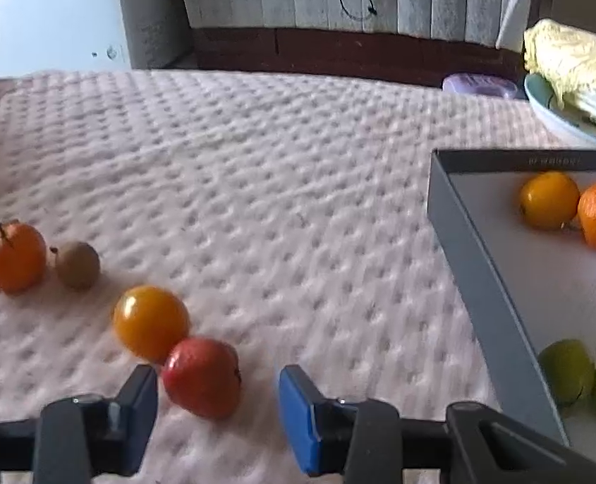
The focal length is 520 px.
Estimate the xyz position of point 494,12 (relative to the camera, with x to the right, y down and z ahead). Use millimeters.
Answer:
(640, -711, 1454)

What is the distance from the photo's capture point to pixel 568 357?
179 mm

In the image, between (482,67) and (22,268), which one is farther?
(482,67)

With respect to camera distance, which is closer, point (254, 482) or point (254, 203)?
point (254, 482)

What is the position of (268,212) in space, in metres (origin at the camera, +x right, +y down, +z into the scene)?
(-0.017, -0.018, 0.308)

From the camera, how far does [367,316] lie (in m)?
0.240

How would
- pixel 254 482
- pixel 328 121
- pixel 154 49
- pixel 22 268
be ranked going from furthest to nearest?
pixel 154 49 > pixel 328 121 > pixel 22 268 > pixel 254 482

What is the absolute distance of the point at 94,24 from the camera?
1.609 metres

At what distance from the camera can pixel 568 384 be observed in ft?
0.572

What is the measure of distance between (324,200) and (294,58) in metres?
1.556

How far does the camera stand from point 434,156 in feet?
0.894

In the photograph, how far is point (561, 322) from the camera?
0.742 feet

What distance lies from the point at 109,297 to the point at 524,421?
197mm

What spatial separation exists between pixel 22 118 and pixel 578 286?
0.476m

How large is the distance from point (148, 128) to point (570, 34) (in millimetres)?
376

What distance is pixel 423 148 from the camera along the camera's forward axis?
1.217ft

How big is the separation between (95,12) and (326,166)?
159.5cm

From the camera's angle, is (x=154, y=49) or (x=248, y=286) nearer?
(x=248, y=286)

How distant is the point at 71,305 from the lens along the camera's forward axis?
242 mm

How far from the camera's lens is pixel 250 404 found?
199 millimetres

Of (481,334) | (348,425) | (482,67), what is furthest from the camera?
(482,67)

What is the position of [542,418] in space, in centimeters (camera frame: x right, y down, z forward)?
(8.2, 5.6, 15.1)

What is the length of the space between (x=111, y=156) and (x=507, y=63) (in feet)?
5.034
